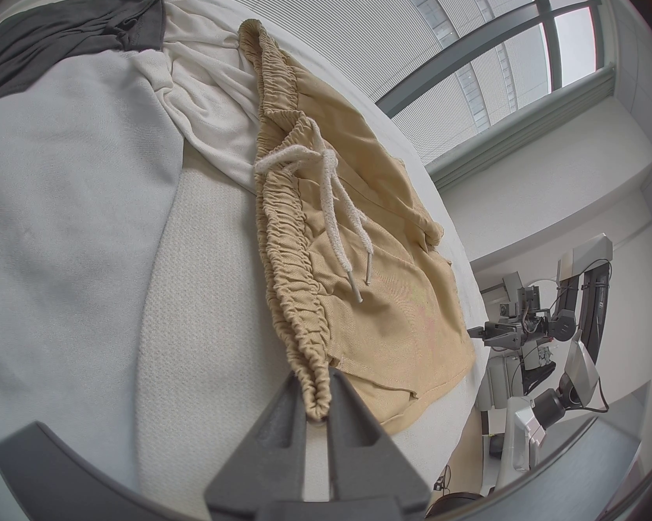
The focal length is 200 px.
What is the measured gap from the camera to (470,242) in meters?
1.722

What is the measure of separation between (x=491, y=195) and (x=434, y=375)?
2137 millimetres

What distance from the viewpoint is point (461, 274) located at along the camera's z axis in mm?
522

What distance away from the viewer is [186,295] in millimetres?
77

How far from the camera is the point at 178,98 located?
83 mm

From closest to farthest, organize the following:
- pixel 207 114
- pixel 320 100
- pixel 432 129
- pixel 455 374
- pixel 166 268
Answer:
pixel 166 268 → pixel 207 114 → pixel 320 100 → pixel 455 374 → pixel 432 129

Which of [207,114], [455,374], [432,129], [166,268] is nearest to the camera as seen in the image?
[166,268]

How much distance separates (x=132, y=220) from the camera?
0.065m

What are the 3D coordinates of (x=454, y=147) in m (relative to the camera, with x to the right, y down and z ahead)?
(1.137, -0.991, 1.484)

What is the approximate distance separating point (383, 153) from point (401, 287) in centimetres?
14.3

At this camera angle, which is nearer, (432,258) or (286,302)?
(286,302)

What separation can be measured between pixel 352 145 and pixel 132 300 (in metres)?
0.195

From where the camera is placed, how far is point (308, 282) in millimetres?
99

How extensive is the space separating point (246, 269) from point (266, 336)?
0.123ft

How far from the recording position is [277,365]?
0.093 meters

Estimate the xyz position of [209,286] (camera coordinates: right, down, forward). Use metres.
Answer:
(-0.055, 0.012, 0.087)

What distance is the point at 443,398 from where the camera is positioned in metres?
0.211

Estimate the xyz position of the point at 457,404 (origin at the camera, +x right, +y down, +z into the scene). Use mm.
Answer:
(208, 221, 242)

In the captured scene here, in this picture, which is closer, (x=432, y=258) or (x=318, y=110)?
(x=318, y=110)

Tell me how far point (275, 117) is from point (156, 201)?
0.317 feet

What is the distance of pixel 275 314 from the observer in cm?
8.9

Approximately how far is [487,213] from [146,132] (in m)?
2.266

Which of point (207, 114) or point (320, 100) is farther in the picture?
point (320, 100)
